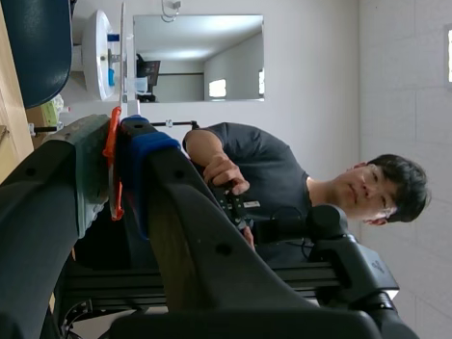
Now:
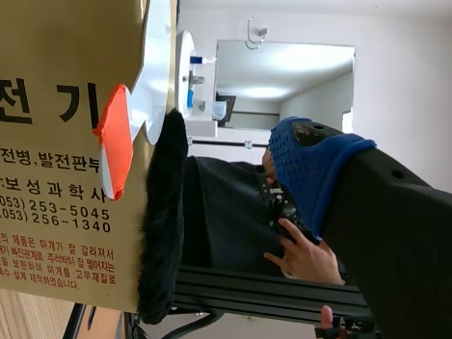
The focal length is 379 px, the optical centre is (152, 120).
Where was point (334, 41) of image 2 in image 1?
[244, 9]
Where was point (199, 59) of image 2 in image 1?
[117, 36]
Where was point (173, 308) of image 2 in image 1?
[103, 311]
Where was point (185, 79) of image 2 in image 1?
[104, 58]
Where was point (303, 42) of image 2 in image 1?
[215, 12]
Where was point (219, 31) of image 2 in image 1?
[134, 5]
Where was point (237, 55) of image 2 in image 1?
[156, 25]
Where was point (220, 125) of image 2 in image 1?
[145, 99]
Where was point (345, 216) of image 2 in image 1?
on the gripper
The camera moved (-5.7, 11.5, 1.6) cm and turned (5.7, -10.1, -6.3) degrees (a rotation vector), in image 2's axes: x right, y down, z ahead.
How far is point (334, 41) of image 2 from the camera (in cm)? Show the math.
Match in image 1: (244, 9)
Lens distortion: small
With the camera's turn undone = (244, 9) rotated by (-5.7, 10.1, 6.3) degrees = (326, 58)
Parallax in y = 58 - 41 = 17 px
Pixels from centre = 58 - 120 = -62 px
Depth = (focal length * move down - pixels from centre * move ahead) / parallax = (379 * 11.5 - (-62) * 1.6) / 17 = (4358.5 - (-99.2)) / 17 = 4457.7 / 17 = 262.2 cm
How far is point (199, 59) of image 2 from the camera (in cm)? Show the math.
Match in image 1: (117, 36)
Lens distortion: small
With the camera's turn undone = (117, 36) rotated by (-5.7, 10.1, 6.3) degrees = (191, 75)
Parallax in y = 75 - 59 = 16 px
Pixels from centre = 75 - 120 = -45 px
Depth = (focal length * move down - pixels from centre * move ahead) / parallax = (379 * 11.5 - (-45) * 1.6) / 16 = (4358.5 - (-72)) / 16 = 4430.5 / 16 = 276.9 cm
